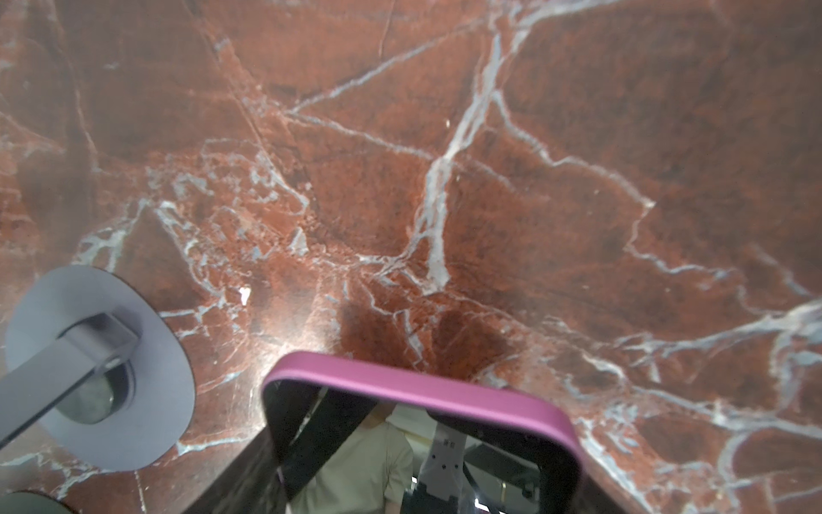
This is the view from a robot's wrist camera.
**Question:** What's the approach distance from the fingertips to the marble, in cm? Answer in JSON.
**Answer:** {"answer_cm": 2.9}

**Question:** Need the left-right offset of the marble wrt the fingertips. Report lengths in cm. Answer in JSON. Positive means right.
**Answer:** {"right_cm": 3.1}

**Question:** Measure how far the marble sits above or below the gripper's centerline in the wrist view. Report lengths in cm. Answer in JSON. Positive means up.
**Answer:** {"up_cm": 6.4}

